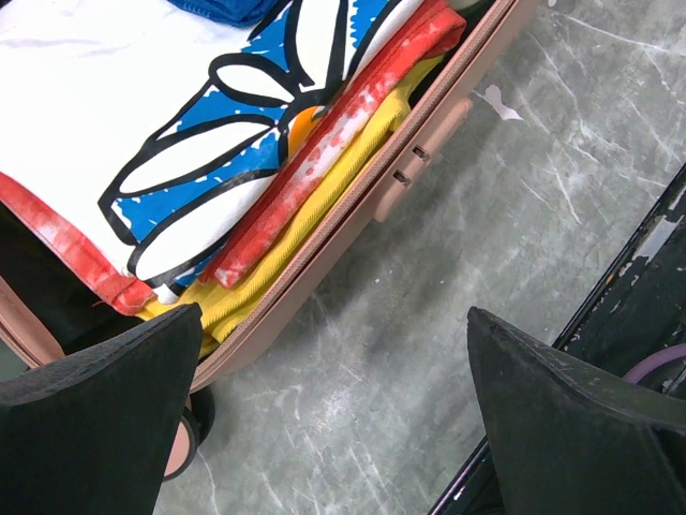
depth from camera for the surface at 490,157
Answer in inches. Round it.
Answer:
13
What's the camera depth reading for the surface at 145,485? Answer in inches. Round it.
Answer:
4
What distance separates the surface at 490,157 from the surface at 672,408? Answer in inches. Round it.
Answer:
11
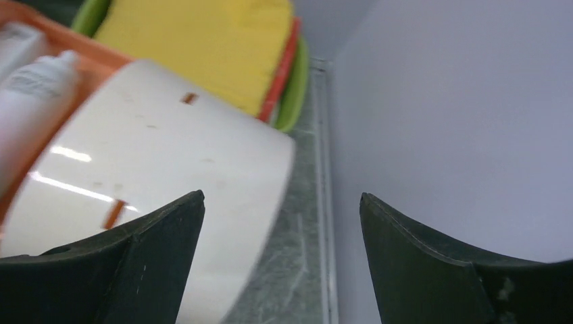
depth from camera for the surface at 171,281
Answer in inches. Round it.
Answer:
4
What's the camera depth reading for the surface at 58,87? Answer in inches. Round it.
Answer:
10
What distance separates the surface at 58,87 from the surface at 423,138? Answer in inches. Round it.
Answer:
17
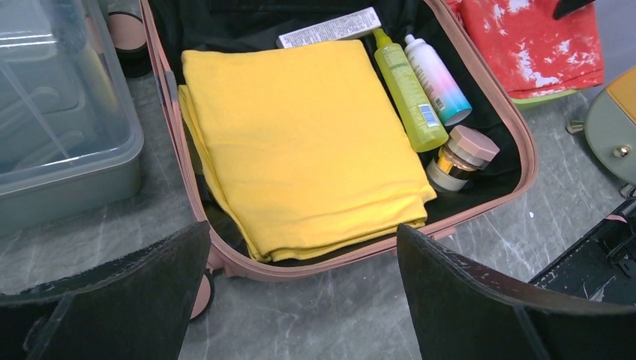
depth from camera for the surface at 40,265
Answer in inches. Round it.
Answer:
12
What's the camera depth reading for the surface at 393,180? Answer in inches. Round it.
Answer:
16
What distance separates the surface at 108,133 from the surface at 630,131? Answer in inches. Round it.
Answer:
30
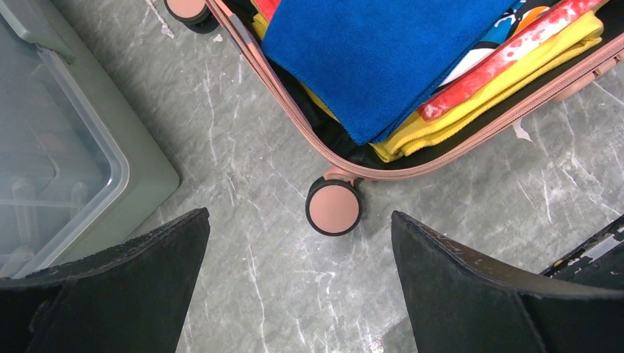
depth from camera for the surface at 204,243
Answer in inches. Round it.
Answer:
6
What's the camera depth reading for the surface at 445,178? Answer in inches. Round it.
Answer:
13
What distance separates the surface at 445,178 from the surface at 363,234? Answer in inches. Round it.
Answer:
4
